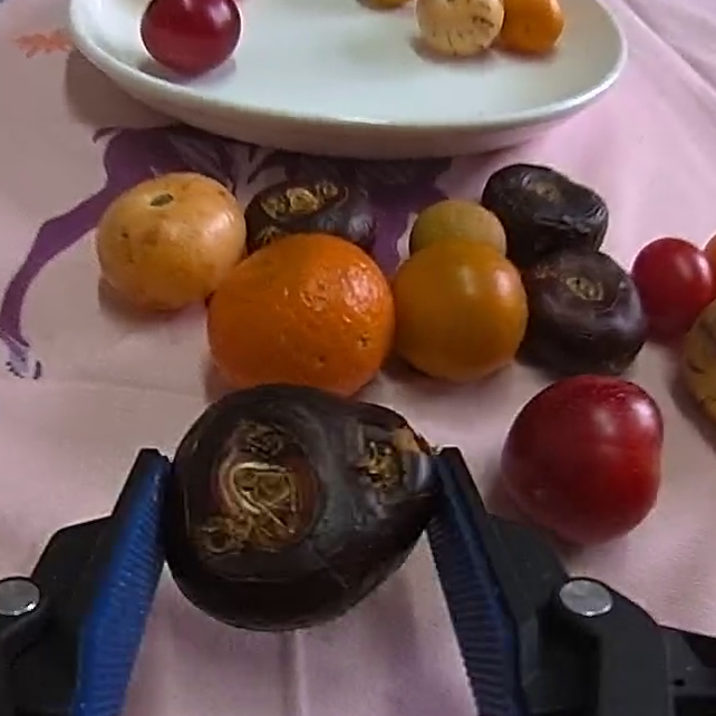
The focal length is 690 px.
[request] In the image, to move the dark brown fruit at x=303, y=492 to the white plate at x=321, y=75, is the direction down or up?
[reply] up
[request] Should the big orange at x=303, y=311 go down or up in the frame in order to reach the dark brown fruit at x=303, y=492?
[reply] down
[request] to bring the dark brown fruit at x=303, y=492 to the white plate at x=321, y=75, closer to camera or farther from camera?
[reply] farther
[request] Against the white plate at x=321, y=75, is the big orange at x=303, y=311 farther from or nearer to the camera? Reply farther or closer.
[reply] closer
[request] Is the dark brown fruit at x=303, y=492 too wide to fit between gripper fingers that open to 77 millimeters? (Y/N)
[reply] N
